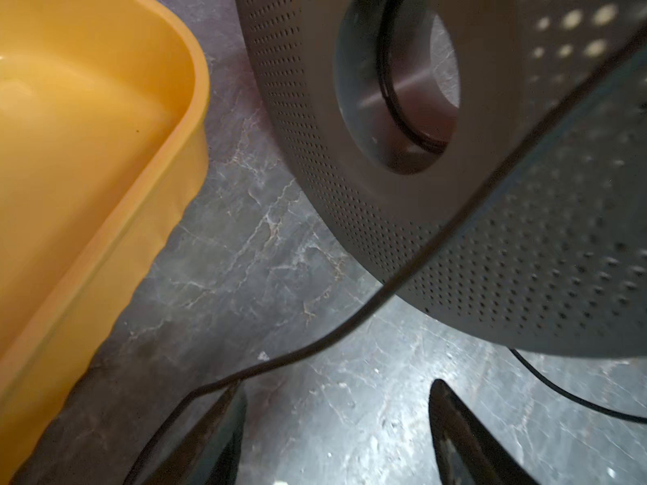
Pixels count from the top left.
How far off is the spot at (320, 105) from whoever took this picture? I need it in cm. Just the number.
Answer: 12.8
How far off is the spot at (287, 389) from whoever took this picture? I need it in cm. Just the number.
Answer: 15.1
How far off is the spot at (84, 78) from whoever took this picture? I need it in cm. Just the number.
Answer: 17.2
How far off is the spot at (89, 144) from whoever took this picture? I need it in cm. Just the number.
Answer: 16.5
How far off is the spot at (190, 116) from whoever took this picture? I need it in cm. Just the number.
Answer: 11.3
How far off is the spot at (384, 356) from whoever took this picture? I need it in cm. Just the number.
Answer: 16.6
